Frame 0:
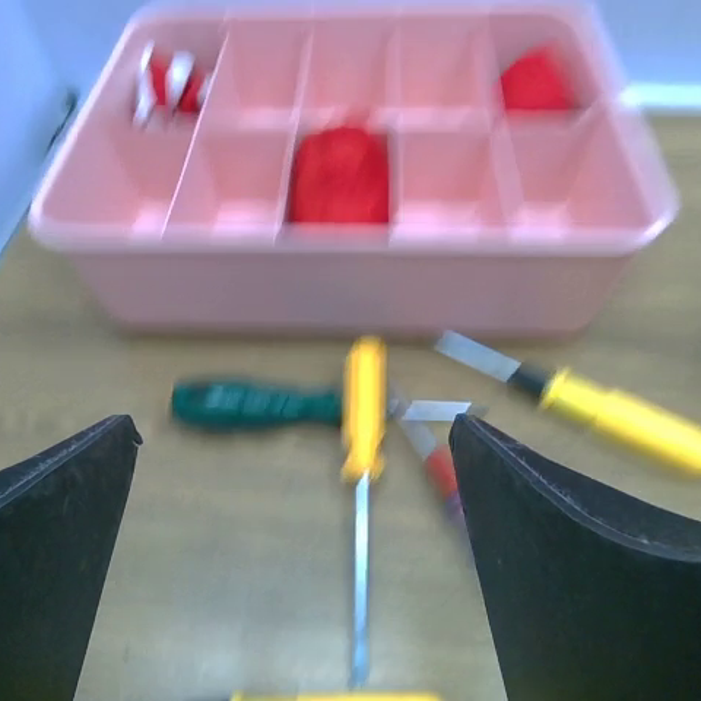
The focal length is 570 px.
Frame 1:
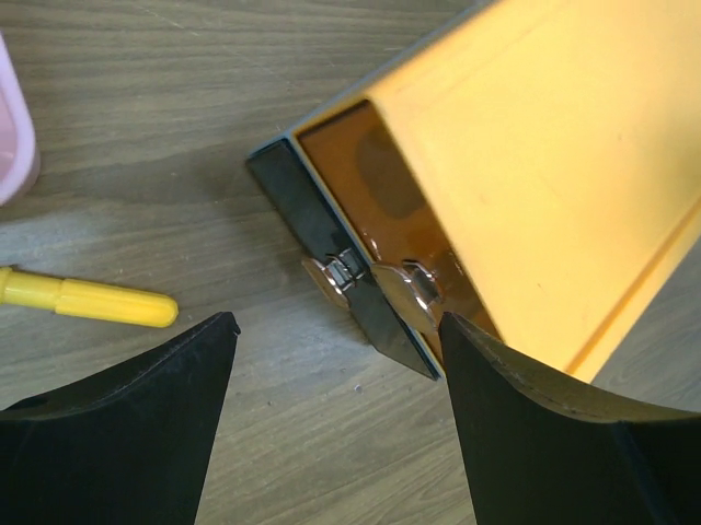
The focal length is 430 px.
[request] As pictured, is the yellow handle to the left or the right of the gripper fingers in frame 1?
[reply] left
